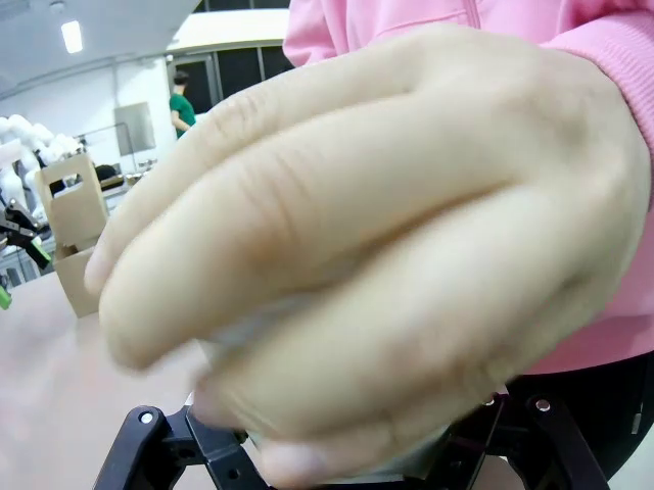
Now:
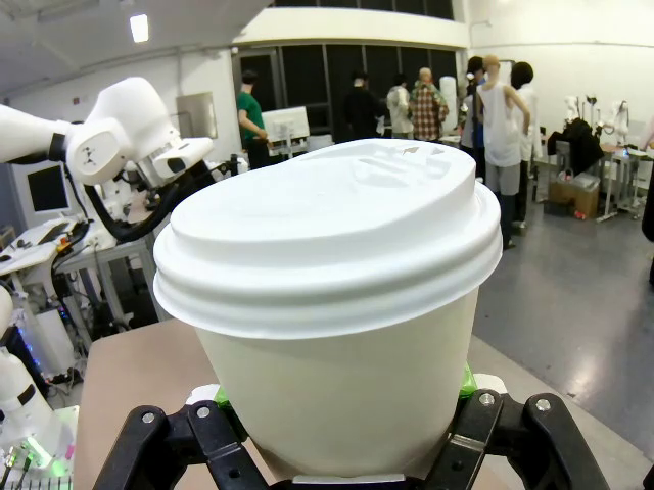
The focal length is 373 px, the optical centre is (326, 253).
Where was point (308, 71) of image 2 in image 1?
[243, 75]
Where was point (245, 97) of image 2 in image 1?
[177, 98]
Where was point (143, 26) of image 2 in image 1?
[75, 34]
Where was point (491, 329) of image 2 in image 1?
hidden
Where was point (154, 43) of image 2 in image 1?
[89, 54]
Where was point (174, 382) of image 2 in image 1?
[22, 327]
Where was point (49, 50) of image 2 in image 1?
out of view
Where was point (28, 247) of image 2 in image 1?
out of view
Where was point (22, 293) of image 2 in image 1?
out of view
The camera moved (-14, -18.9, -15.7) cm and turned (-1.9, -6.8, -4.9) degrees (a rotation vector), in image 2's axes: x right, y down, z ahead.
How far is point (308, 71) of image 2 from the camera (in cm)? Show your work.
Same point in image 1: (243, 75)
Lens distortion: too large to triangulate
Estimated depth ≈ 612.8 cm
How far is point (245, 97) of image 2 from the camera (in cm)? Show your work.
Same point in image 1: (177, 98)
Lens distortion: too large to triangulate
Estimated depth ≈ 392.7 cm
